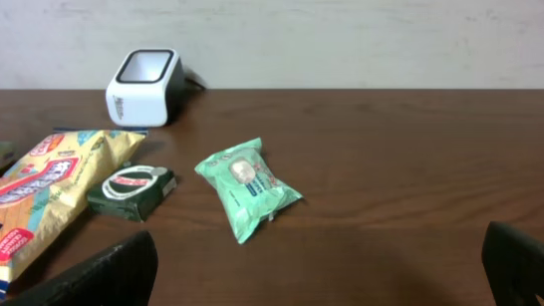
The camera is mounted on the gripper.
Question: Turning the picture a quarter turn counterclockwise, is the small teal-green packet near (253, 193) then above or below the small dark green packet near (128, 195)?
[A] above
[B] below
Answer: A

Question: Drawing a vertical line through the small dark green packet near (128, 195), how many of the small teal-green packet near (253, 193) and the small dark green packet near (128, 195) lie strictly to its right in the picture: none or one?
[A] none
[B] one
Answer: B

